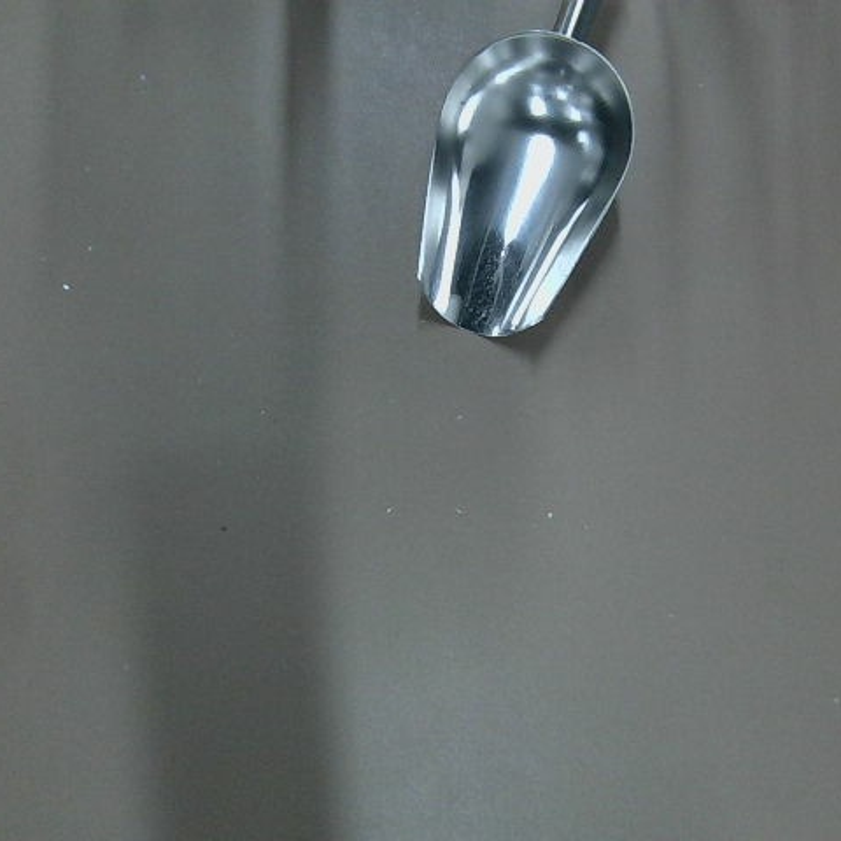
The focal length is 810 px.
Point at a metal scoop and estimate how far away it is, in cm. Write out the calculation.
Pixel: (528, 184)
Endpoints: (434, 150), (620, 182)
Span in pixels = √((620 - 434)² + (182 - 150)²) = 189 px
True span ≈ 9.4 cm
Depth = focal length × true span / span in pixels = 810 × 9.4 / 189 = 40.3 cm
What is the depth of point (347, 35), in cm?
43.6
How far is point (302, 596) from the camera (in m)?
0.41
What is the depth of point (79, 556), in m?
0.40
